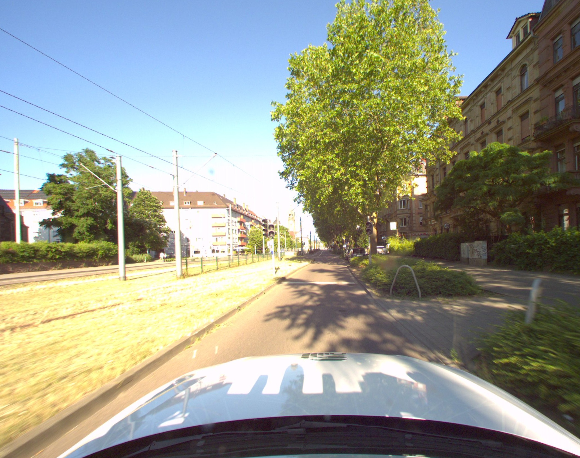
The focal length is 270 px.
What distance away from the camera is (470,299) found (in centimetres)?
669

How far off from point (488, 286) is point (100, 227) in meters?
52.1

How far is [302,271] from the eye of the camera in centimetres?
1697

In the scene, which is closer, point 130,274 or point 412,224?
point 130,274

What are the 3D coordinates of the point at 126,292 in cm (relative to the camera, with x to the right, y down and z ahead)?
(-615, 242, 1111)

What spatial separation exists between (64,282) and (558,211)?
30.5m

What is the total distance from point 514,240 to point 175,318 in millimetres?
15370

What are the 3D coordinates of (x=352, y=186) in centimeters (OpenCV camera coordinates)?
(384, -250, 1625)

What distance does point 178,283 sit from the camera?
1322 cm

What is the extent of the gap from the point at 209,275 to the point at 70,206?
38.4 meters

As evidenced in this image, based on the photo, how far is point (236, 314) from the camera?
6365 mm

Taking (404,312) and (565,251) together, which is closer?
(404,312)

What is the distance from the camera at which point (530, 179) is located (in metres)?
11.9

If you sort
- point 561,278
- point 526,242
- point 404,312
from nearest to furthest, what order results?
1. point 404,312
2. point 561,278
3. point 526,242

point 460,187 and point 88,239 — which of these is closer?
point 460,187

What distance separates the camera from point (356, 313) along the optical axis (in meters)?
6.03

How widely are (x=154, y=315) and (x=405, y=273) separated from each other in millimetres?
7493

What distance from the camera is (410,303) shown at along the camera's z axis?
6.69 metres

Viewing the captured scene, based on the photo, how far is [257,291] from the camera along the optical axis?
29.5 feet

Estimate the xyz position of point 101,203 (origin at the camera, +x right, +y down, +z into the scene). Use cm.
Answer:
(-2703, -353, 4386)

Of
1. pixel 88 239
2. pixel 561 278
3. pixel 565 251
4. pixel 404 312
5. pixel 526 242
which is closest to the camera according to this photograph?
pixel 404 312

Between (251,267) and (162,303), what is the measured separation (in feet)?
48.5

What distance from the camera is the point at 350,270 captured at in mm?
17183
